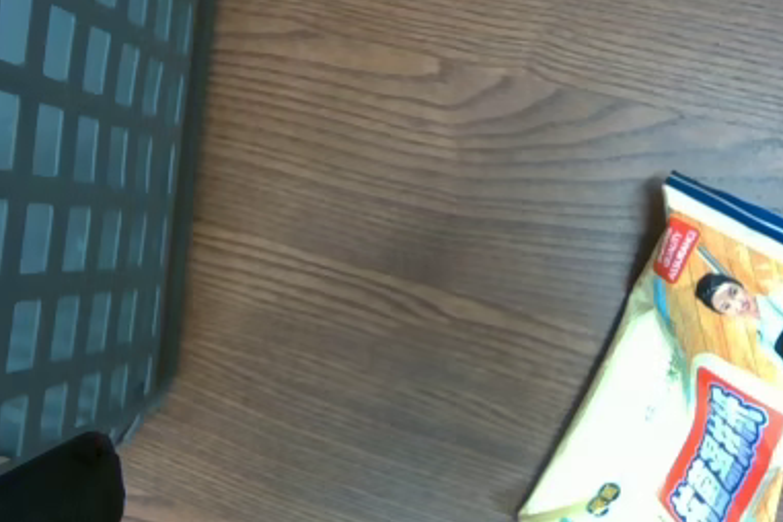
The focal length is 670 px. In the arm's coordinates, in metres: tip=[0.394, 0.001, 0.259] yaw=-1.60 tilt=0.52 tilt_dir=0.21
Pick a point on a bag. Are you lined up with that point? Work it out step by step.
Bag: pixel (773, 340)
Spot straight below the gripper: (522, 323)
Offset right in the picture ~ 0.109 m
Offset up in the picture ~ -0.001 m
Picture right, in the arm's axes = (cos(yaw), sin(yaw)) = (cos(-1.60), sin(-1.60)) = (-0.029, -1.000)
Picture up, in the arm's axes = (-sin(yaw), cos(yaw)) = (1.000, -0.029)
Move = offset right * picture right + offset up * picture up = 0.109 * (-0.029, -1.000) + (-0.001) * (1.000, -0.029) = (-0.004, -0.109) m
Target = tip + move = (0.394, 0.001) + (-0.004, -0.109) = (0.390, -0.108) m
Length of the move = sqrt((-0.004)**2 + (-0.109)**2) = 0.109 m
Lined up (within 0.02 m)? 0.109 >= 0.02, so no
